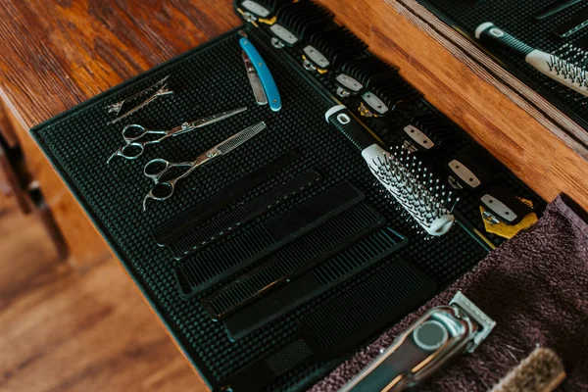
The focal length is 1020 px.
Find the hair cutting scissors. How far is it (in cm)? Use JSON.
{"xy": [142, 131], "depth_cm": 90.2}
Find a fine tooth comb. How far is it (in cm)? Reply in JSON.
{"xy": [264, 238], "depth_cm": 83.0}
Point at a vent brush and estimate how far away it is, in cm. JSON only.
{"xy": [400, 175], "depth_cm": 84.1}
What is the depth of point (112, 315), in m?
1.234
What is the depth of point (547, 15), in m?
0.948
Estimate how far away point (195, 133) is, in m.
0.902
